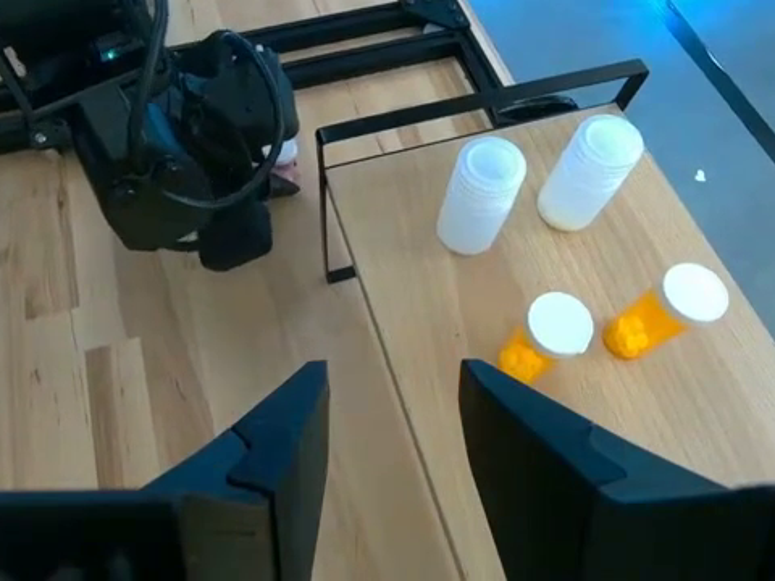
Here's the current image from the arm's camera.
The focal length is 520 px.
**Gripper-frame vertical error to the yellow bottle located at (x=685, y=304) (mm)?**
In the tool frame, the vertical correction needed to align with the yellow bottle located at (x=685, y=304) is 24 millimetres down.

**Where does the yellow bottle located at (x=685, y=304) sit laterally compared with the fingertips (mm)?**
The off-center distance of the yellow bottle located at (x=685, y=304) from the gripper centerline is 125 millimetres right.

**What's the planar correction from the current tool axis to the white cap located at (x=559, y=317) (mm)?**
To center the white cap located at (x=559, y=317) on the tool axis, the gripper moves 72 millimetres right and 28 millimetres down.

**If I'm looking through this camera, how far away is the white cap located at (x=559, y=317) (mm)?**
The image puts the white cap located at (x=559, y=317) at a depth of 209 millimetres.

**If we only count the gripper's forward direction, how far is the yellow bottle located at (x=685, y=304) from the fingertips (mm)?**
Depth-wise, along the approach, the yellow bottle located at (x=685, y=304) lies in front of the fingers by 102 millimetres.

